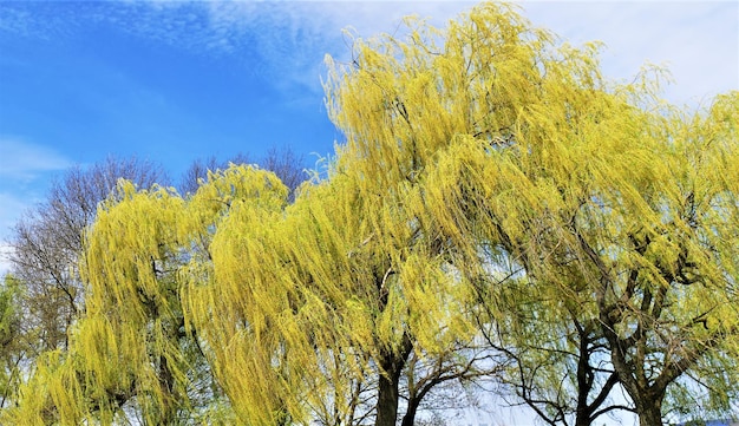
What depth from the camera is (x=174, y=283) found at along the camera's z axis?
628 cm

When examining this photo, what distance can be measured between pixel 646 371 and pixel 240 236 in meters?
4.14

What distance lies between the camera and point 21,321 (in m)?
12.3

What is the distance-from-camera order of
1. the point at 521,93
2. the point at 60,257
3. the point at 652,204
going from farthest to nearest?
the point at 60,257
the point at 521,93
the point at 652,204

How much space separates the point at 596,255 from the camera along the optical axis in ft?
16.3

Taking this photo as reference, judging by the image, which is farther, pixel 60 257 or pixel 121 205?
pixel 60 257

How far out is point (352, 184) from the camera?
5.81 metres

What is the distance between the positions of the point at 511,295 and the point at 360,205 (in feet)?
5.28

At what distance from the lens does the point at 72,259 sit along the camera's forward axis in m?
12.2

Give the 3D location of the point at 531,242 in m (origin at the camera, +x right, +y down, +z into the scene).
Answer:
(1.28, 0.23, 4.84)

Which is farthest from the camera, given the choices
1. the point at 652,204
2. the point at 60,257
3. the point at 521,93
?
the point at 60,257

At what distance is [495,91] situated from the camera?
5.87m

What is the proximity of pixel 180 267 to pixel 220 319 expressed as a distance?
3.92ft

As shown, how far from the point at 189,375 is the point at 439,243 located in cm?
282

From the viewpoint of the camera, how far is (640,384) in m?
5.21

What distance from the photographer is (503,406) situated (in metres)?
6.34

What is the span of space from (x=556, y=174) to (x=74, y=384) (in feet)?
15.7

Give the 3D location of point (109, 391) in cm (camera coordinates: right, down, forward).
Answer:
(-250, 171, 592)

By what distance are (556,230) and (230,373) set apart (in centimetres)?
284

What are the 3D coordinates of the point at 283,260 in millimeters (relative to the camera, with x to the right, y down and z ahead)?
(-744, 410, 5352)

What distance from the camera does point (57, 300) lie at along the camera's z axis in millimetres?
12289

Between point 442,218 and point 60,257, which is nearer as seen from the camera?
point 442,218
